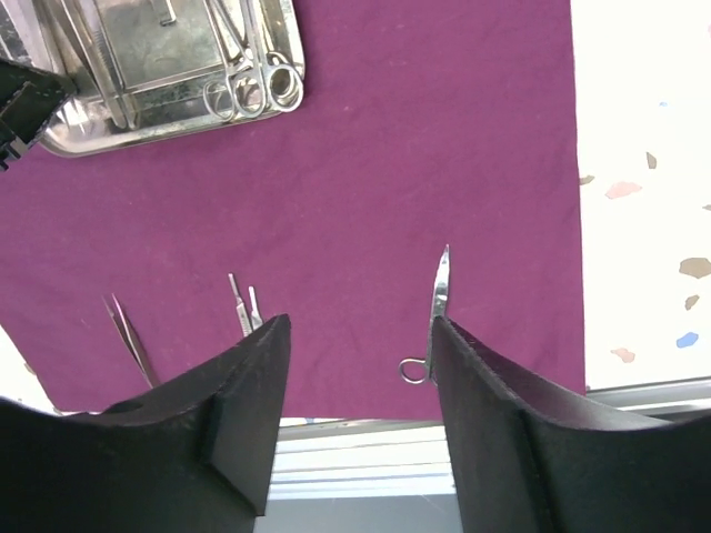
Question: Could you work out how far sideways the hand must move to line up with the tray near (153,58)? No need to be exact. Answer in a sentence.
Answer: The lateral move that lines the hand up with the tray is 6 inches left.

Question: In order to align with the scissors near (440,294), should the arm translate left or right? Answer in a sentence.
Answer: To line up with the scissors near (440,294), the gripper must shift right.

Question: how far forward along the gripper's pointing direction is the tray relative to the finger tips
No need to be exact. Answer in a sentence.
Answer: Along where the gripper points, the separation between its tips and the tray is 9 inches.

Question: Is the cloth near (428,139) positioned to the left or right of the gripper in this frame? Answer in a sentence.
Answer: Horizontally, the cloth near (428,139) is offset from the gripper to the right.

